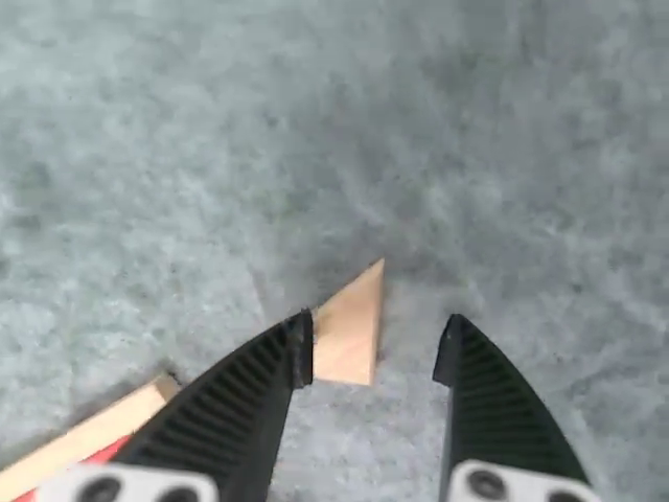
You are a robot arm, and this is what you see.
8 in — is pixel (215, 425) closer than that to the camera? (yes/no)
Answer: Yes
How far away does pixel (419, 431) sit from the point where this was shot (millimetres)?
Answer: 134 mm or so.
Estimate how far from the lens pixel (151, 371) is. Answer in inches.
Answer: Estimated at 5.8 in.
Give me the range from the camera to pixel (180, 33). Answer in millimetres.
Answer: That's 122 mm.
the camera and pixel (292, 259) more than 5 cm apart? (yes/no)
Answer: Yes
